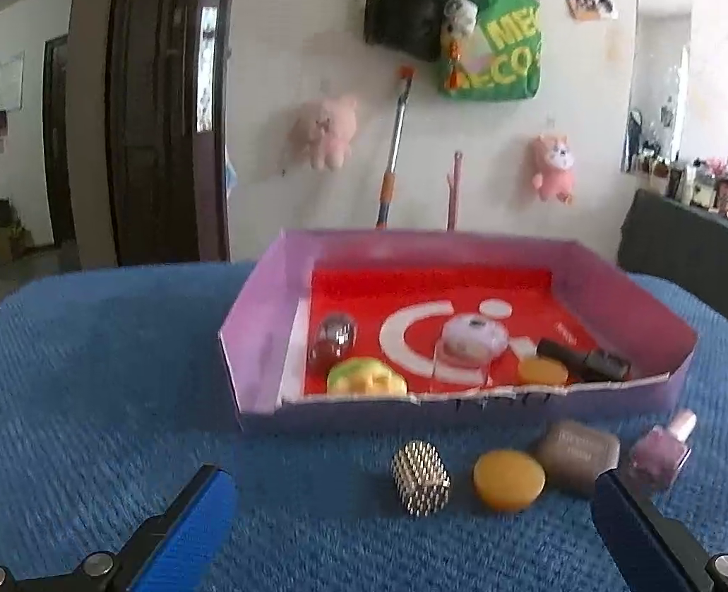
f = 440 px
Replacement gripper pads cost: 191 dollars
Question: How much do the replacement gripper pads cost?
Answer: The replacement gripper pads cost 191 dollars.

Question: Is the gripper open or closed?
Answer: The gripper is open, with its two fingers far apart.

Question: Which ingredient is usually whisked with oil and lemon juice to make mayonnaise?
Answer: Egg yolk

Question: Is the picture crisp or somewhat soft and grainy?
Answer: Somewhat soft and grainy

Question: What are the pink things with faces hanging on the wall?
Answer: Plush toys

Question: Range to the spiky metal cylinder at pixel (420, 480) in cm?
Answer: Looks like 19.3 centimeters.

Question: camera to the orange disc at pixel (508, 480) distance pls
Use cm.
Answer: About 19.6 centimeters from the camera.

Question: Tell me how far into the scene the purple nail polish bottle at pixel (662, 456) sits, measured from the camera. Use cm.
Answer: Close to 19.8 centimeters.

